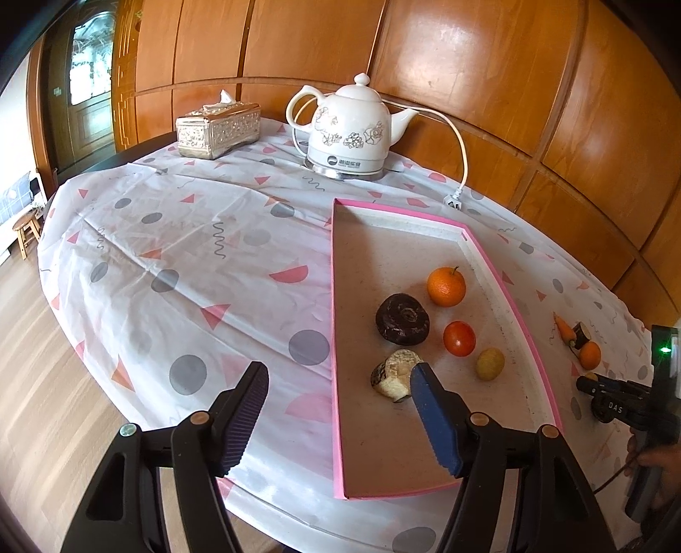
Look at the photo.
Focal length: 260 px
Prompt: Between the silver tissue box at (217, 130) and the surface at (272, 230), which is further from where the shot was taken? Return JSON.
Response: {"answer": "silver tissue box at (217, 130)"}

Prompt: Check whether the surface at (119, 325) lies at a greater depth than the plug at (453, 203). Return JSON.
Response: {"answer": false}

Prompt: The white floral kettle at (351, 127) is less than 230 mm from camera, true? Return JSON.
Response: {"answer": false}

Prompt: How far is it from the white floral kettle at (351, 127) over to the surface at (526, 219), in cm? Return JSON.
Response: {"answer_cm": 41.6}

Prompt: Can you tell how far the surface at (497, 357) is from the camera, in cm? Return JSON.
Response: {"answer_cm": 18.5}

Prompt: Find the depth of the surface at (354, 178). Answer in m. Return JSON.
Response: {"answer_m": 0.425}

